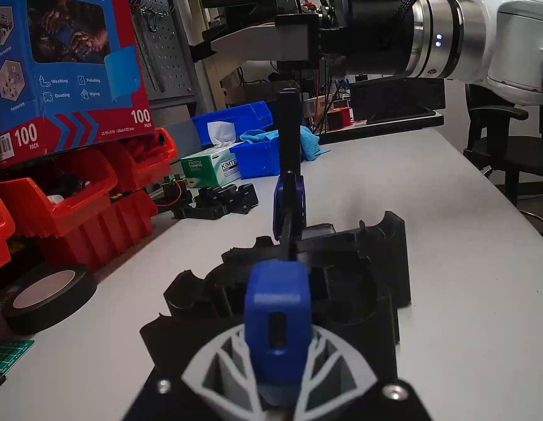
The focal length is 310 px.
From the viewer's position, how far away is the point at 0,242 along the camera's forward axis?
241mm

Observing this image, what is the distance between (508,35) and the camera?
23.7 centimetres

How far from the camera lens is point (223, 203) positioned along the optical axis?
1.660 feet

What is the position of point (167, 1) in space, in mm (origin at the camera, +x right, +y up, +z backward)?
(-284, 576, -804)

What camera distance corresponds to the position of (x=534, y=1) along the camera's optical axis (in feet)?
0.70

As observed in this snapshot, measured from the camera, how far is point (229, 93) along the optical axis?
4.049ft

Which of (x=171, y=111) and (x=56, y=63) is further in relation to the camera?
(x=171, y=111)

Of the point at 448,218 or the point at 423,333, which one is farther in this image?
the point at 448,218

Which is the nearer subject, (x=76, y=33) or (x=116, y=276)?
(x=76, y=33)

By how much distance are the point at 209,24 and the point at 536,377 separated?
1.27 m

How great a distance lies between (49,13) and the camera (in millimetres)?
270

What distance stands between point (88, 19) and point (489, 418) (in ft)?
1.60

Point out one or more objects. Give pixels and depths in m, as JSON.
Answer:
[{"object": "clamp", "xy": [278, 325], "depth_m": 0.100}]

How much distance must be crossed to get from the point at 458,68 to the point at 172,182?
0.50m

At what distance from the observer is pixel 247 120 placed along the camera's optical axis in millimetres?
772

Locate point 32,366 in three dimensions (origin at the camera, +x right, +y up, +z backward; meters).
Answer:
(-0.213, -0.133, -0.227)

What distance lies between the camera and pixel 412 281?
22.7 cm

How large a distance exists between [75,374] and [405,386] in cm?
24.8
